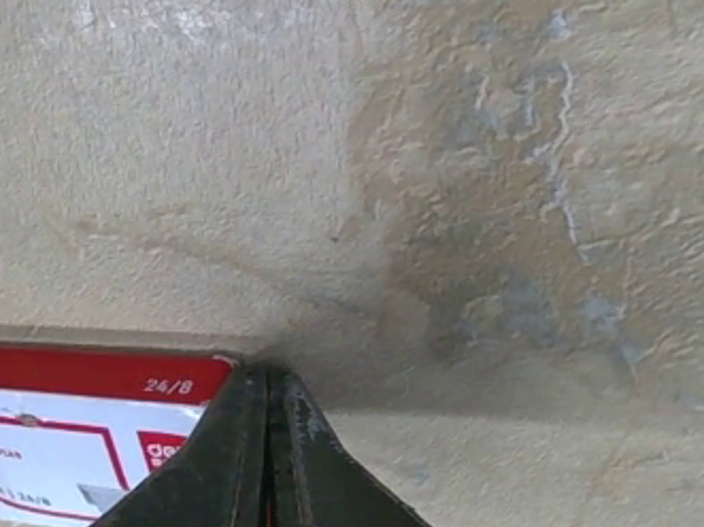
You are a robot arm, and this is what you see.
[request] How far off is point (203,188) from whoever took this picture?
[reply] 12.7 cm.
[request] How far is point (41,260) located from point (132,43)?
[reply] 4.5 cm.
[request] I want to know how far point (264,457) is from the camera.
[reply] 10.5 cm.
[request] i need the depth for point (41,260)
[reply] 14.3 cm.
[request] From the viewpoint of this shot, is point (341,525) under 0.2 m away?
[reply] Yes.
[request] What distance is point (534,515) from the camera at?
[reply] 15.5 cm.
